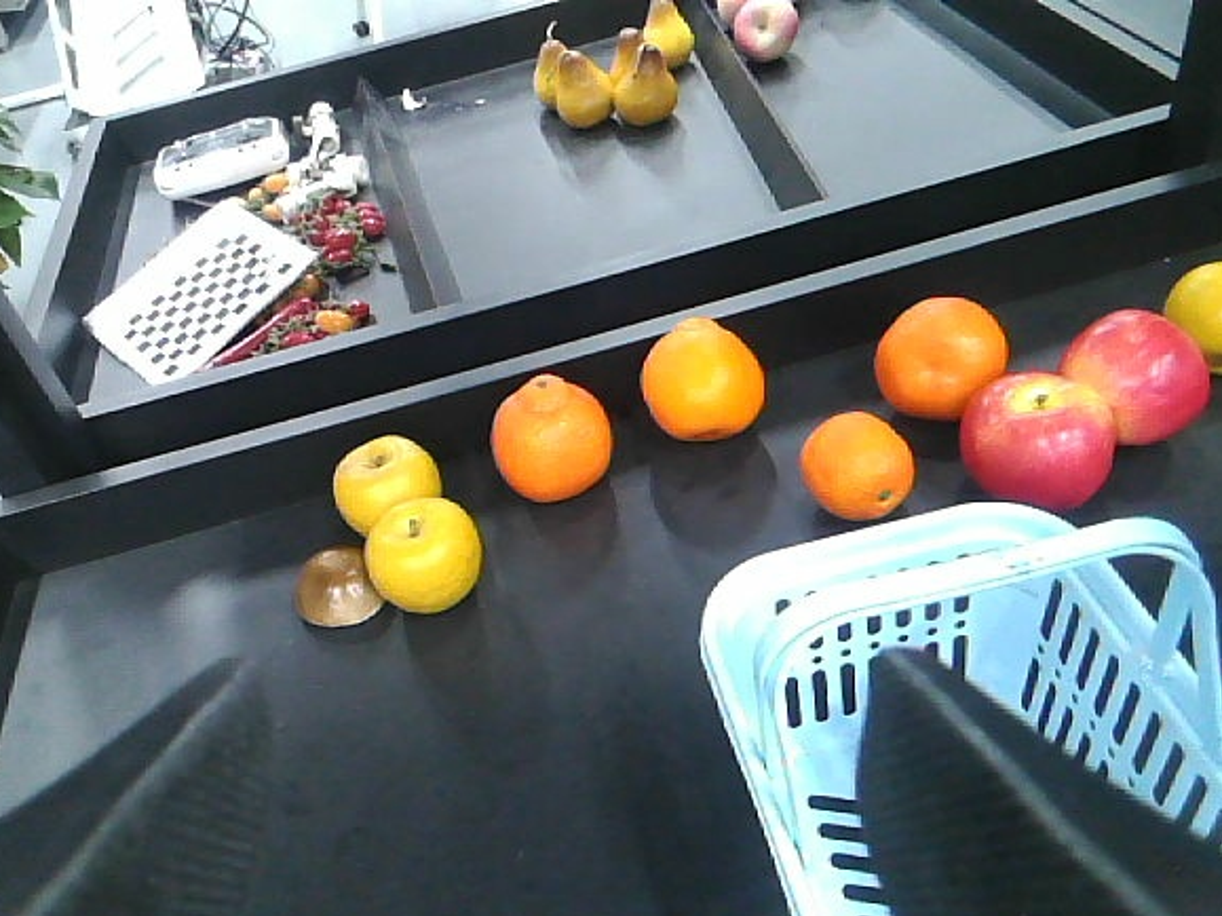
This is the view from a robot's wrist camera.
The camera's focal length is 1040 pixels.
If an object at the centre and the basket near [819, 617] were listed from right to left, would the basket near [819, 617] be listed before or after the centre object? Before.
With x growing to the right, is centre_x minus the basket near [819, 617]'s x greater than zero? No.
